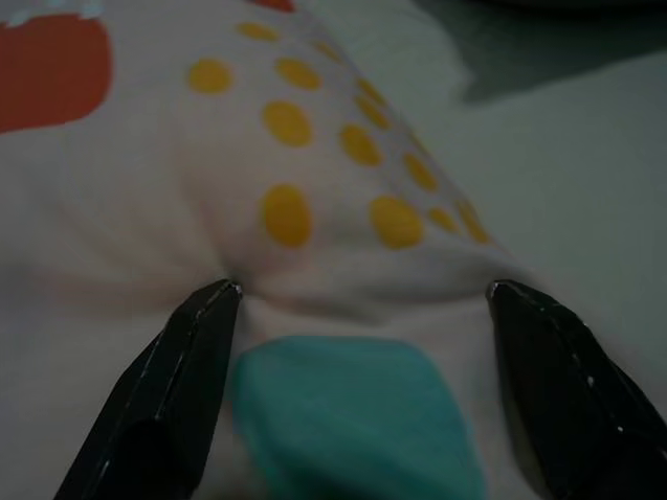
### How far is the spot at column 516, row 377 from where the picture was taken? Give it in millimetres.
95 millimetres

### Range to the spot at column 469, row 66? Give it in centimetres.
30.7 centimetres

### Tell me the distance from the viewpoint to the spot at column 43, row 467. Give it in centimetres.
8.3 centimetres

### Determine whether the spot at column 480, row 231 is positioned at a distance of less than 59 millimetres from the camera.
No

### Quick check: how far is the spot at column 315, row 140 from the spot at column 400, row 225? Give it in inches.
1.2 inches

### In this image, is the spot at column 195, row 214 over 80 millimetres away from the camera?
Yes

